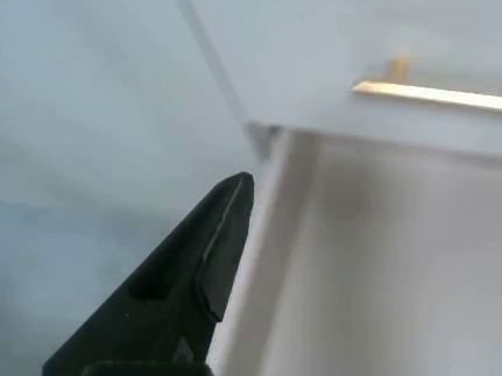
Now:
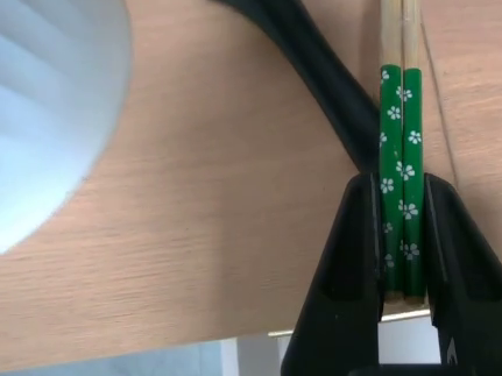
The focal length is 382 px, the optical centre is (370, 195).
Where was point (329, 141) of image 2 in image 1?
out of view
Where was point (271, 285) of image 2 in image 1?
out of view
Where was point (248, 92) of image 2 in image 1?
out of view
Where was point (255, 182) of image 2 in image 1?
out of view
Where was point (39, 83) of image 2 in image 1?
out of view
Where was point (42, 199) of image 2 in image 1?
out of view
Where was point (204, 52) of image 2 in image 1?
out of view
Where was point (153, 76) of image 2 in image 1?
out of view
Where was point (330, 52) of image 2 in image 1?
out of view
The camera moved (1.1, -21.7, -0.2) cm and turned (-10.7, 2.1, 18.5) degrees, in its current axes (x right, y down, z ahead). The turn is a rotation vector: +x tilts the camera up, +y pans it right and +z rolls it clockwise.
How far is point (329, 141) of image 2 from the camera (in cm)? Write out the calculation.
Same point in image 1: out of view, so can't triangulate
Depth by eye ~ 16.6 cm
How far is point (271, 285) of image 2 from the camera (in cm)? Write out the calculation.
Same point in image 1: out of view, so can't triangulate
Depth by eye ~ 15.1 cm
